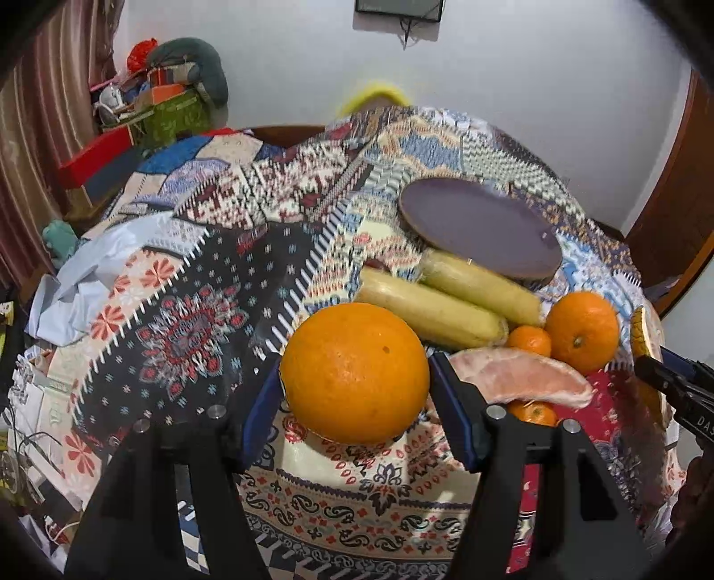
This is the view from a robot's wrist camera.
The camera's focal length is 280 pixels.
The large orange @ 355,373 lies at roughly 92 mm from the camera.
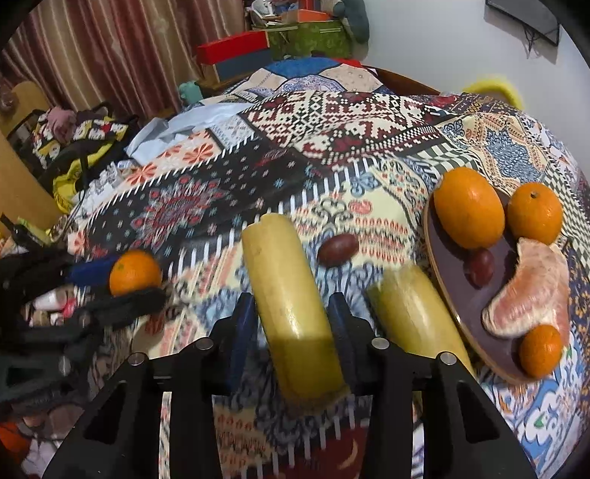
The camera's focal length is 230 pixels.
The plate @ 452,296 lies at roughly 116 mm from the camera.
